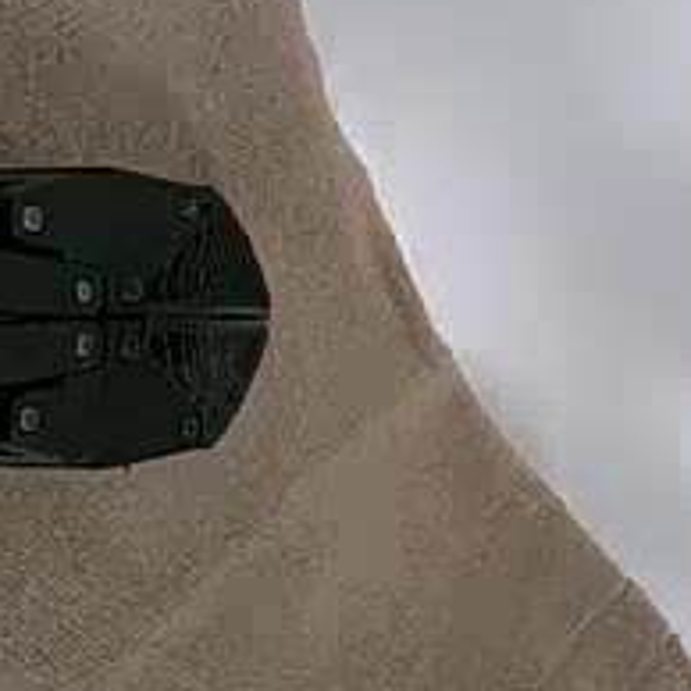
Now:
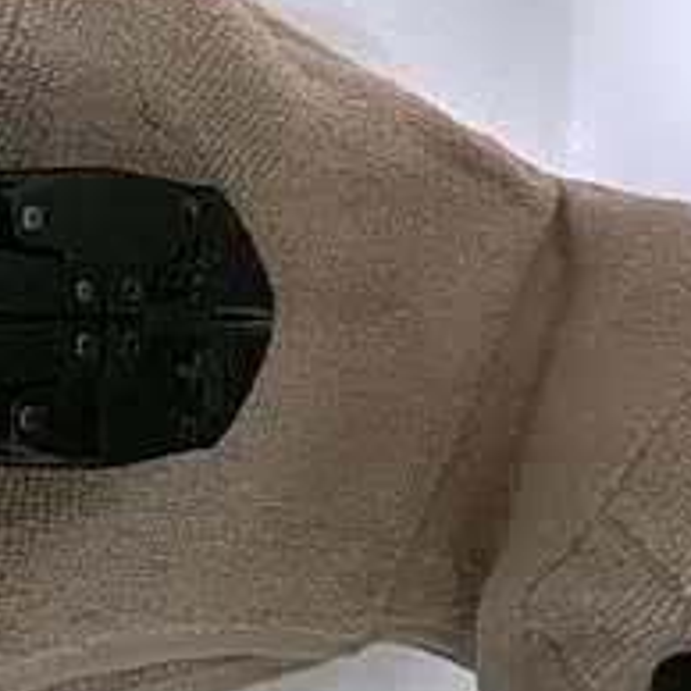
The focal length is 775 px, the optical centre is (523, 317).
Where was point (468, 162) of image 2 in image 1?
moved
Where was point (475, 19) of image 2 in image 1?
[423, 6]
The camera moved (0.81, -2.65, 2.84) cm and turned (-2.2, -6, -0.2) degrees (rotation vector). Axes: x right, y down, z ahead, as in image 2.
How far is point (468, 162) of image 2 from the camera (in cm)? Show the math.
Same point in image 1: it moved, so can't triangulate
Estimated depth ≈ 20.7 cm
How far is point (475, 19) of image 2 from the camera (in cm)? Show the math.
Same point in image 1: (423, 6)
Lens distortion: small
With the camera's turn undone = (423, 6) rotated by (2.2, 6, 0.2) degrees = (505, -27)
Disparity in y = -27 − 19 = -46 px
Pixels from centre = -27 − 317 = -344 px
Depth = (focal length × move down − pixels from centre × move ahead) / disparity = (775 × (-2.65) − (-344) × 2.84) / (-46) = (-2053.75 − (-976.96)) / (-46) = -1076.79 / (-46) = 23.4 cm
